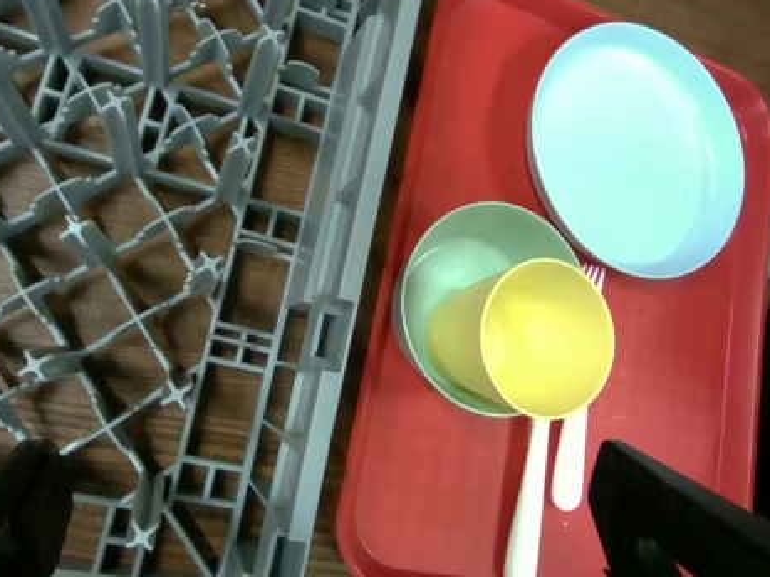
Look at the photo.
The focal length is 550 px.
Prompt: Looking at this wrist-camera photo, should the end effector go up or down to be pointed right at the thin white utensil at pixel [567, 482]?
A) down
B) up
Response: A

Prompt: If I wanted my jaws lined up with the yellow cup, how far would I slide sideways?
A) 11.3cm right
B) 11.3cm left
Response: A

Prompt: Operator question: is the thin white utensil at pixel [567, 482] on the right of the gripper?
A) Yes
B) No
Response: A

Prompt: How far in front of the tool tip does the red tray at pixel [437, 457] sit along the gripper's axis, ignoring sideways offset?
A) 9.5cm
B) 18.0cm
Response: B

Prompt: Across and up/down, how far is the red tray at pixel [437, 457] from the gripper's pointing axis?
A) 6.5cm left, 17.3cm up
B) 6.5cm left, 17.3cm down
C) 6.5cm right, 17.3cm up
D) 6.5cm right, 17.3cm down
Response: D

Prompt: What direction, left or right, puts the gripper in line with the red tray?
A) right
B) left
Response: A

